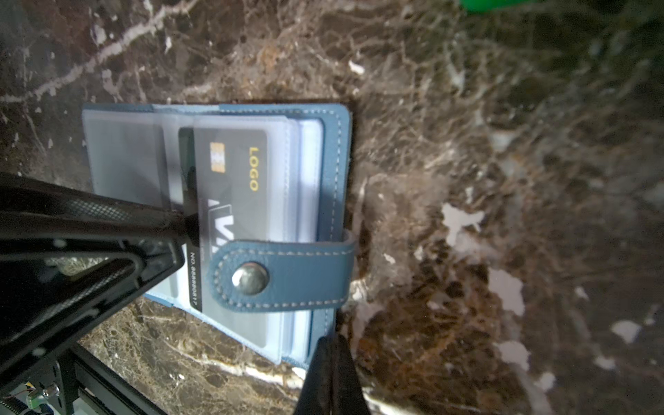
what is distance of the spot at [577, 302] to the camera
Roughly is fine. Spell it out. Seven centimetres
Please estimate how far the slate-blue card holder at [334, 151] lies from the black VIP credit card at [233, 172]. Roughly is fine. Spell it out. Four centimetres
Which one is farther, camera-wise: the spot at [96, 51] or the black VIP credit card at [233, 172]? The spot at [96, 51]
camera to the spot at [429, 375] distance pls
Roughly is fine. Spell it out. Nine centimetres
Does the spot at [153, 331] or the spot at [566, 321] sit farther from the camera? The spot at [153, 331]
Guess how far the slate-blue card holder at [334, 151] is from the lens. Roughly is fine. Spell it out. Eight centimetres
